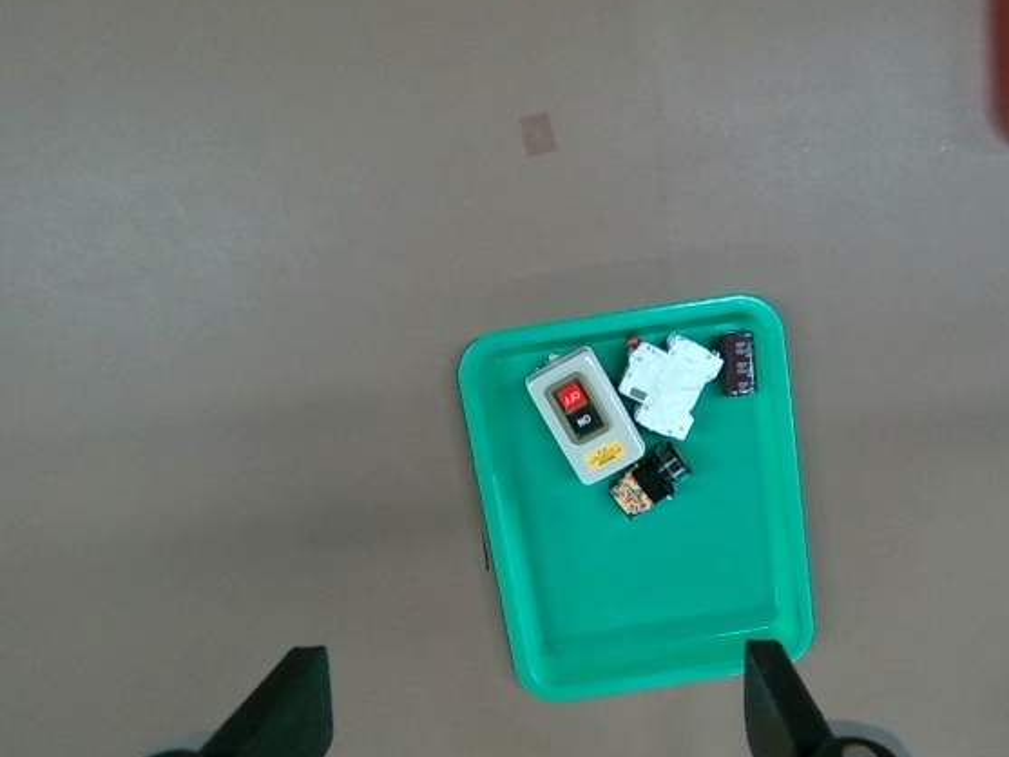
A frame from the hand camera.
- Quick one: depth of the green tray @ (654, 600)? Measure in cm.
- 63.5 cm
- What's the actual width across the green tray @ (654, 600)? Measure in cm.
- 27.0 cm
